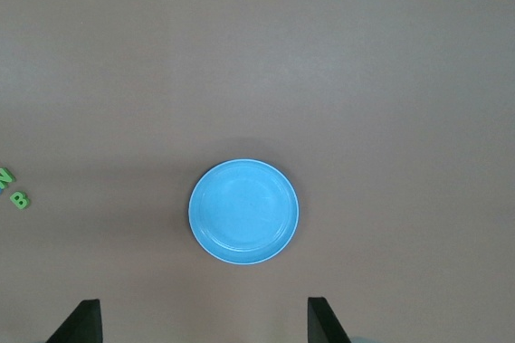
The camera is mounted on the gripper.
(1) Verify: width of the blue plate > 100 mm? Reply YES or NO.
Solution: YES
